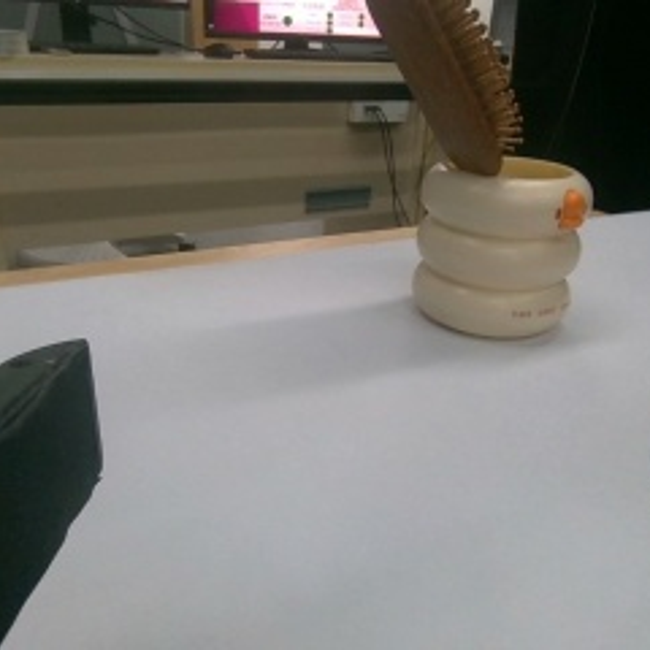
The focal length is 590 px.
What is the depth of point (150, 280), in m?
0.441
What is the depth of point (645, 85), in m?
1.476
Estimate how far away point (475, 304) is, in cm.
35.9
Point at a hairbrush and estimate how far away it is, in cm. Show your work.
Position in the image: (431, 31)
Edge pixels: (415, 96), (498, 54)
Span in pixels = sqrt((498 - 415)^2 + (96 - 54)^2) = 93 px
True span: about 4.7 cm
Depth = focal length * true span / span in pixels = 590 * 4.7 / 93 = 29.8 cm
